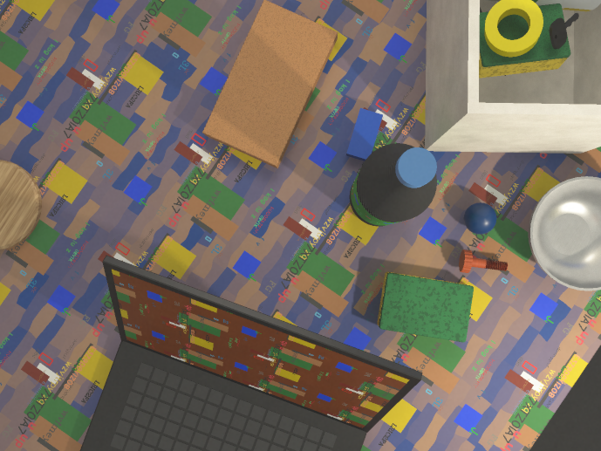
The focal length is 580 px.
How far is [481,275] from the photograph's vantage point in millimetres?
743

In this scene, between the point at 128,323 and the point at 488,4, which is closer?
the point at 128,323

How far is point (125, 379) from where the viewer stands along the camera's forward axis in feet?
2.438

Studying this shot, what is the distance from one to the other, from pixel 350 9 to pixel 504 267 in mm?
386

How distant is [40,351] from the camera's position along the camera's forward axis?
2.493 feet

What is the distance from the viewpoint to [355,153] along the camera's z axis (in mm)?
735

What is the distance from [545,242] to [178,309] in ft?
1.515

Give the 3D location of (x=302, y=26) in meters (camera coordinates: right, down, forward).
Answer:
(0.002, -0.250, 0.734)

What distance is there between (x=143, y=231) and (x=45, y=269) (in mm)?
135

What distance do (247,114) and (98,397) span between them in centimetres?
40.8

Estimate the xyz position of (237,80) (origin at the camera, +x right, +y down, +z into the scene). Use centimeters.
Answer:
(-7.9, -18.2, 73.5)

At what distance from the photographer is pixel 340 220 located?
75.1 cm

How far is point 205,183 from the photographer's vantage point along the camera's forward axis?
75.9 cm

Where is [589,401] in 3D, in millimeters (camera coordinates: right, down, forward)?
(697, 425, 1390)

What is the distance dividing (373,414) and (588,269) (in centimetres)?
32.5

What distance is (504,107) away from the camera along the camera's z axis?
52.9cm

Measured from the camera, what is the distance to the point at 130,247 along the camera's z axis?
2.493 ft

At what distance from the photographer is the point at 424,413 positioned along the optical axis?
0.740 metres

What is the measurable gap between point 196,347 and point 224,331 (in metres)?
0.082
